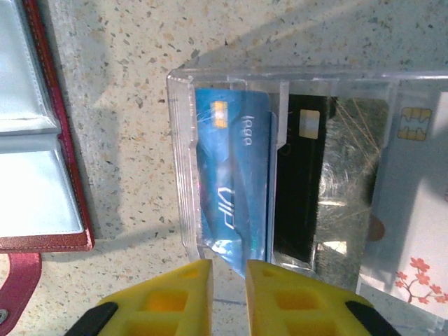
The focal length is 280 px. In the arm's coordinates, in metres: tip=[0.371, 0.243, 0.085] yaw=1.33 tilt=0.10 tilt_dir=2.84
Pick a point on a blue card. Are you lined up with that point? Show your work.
Blue card: pixel (231, 182)
Spot straight below the gripper: (227, 216)
Error right in the image ≈ 0.002 m
Error up in the image ≈ 0.017 m
Image right, in the arm's axes = (cos(yaw), sin(yaw)) = (cos(1.33), sin(1.33)) = (0.238, 0.971)
Image up, in the arm's axes = (-sin(yaw), cos(yaw)) = (-0.971, 0.238)
Move = error right × image right + error up × image up = 0.002 × (0.238, 0.971) + 0.017 × (-0.971, 0.238) = (-0.016, 0.006) m
Target = tip + move = (0.371, 0.243) + (-0.016, 0.006) = (0.355, 0.249) m
Distance to move = √((-0.016)² + 0.006²) = 0.017 m
Lined up (within 0.02 m)? 0.017 < 0.02, so yes
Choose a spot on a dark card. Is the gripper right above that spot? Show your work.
Dark card: pixel (297, 190)
Spot straight below the gripper: (227, 216)
Error right in the image ≈ 0.028 m
Error up in the image ≈ 0.018 m
Image right, in the arm's axes = (cos(yaw), sin(yaw)) = (cos(1.33), sin(1.33)) = (0.238, 0.971)
Image up, in the arm's axes = (-sin(yaw), cos(yaw)) = (-0.971, 0.238)
Move = error right × image right + error up × image up = 0.028 × (0.238, 0.971) + 0.018 × (-0.971, 0.238) = (-0.011, 0.031) m
Target = tip + move = (0.371, 0.243) + (-0.011, 0.031) = (0.360, 0.274) m
Distance to move = √((-0.011)² + 0.031²) = 0.033 m
Lined up (within 0.02 m)? 0.033 ≥ 0.02, so no
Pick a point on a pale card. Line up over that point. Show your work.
Pale card: pixel (413, 211)
Spot straight below the gripper: (227, 216)
Error right in the image ≈ 0.070 m
Error up in the image ≈ 0.014 m
Image right, in the arm's axes = (cos(yaw), sin(yaw)) = (cos(1.33), sin(1.33)) = (0.238, 0.971)
Image up, in the arm's axes = (-sin(yaw), cos(yaw)) = (-0.971, 0.238)
Move = error right × image right + error up × image up = 0.070 × (0.238, 0.971) + 0.014 × (-0.971, 0.238) = (0.003, 0.071) m
Target = tip + move = (0.371, 0.243) + (0.003, 0.071) = (0.374, 0.314) m
Distance to move = √(0.003² + 0.071²) = 0.071 m
Lined up before moving (within 0.02 m)? 0.071 ≥ 0.02, so no
